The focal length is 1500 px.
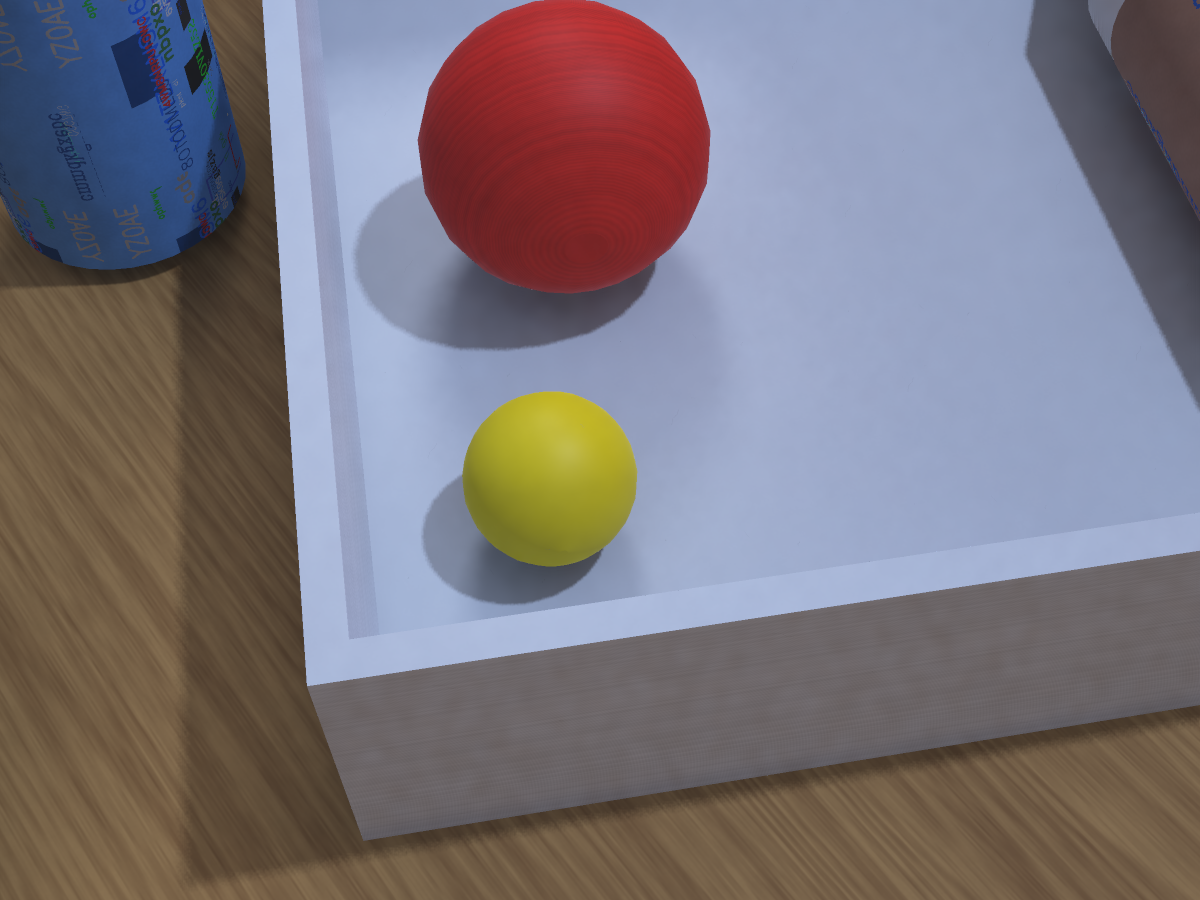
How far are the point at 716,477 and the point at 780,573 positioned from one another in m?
0.03

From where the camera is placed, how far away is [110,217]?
38.3 cm

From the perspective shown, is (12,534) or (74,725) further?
(12,534)

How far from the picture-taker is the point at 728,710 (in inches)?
11.53

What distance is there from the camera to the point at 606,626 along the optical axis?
0.856 ft

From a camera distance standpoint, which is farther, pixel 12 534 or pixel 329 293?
pixel 12 534

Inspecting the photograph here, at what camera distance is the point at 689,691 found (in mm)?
282

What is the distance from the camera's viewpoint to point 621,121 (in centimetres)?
34.4

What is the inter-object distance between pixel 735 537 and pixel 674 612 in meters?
0.10

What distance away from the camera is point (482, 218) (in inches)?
13.99

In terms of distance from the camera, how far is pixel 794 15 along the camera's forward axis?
0.46 meters

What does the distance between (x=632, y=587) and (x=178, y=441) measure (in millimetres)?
121

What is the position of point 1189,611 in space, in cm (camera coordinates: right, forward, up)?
(11.5, 29.1, -3.1)

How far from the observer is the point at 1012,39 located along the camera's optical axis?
0.46 m

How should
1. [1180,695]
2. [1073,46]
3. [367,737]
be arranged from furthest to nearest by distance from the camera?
[1073,46], [1180,695], [367,737]

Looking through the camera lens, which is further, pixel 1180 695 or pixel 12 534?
pixel 12 534

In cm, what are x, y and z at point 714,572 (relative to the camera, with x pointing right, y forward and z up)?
(2.7, 35.0, -2.9)

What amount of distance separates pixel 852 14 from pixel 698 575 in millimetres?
206

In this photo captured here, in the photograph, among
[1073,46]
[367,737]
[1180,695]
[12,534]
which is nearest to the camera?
[367,737]

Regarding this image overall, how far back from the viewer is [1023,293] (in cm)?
39.8

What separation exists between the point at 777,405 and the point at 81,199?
183 mm

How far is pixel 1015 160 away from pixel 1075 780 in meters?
0.19

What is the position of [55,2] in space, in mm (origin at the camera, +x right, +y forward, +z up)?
(-120, 329, 98)
